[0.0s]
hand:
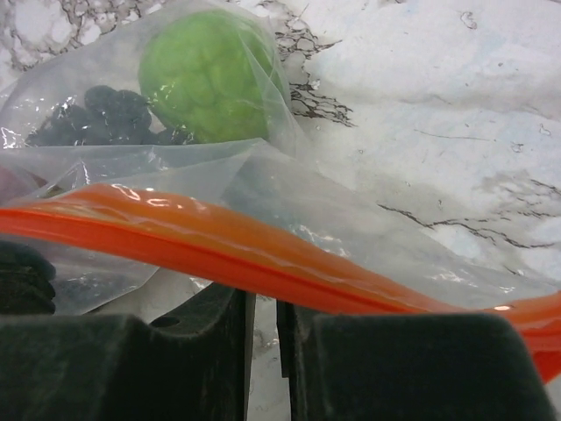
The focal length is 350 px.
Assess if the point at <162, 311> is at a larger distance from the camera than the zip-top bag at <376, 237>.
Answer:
Yep
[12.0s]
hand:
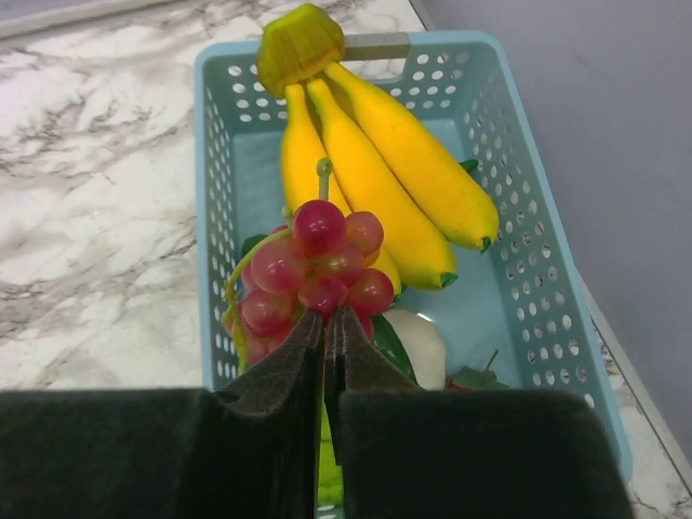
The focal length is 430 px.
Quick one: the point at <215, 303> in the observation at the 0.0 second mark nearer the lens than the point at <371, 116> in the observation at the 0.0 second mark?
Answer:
Yep
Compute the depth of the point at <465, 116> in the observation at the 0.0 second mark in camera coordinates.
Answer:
Roughly 17.2 centimetres.
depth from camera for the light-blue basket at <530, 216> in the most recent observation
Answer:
27.4 centimetres from the camera.
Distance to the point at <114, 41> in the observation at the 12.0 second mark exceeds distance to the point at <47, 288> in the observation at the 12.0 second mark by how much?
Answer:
7.4 centimetres farther.
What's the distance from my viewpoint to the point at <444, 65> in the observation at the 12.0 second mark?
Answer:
Maybe 31.6 centimetres.
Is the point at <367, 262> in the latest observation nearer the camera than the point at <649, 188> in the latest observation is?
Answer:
Yep
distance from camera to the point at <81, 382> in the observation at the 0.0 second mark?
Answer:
The camera is 3.0 centimetres from the point at <81, 382> in the observation at the 0.0 second mark.
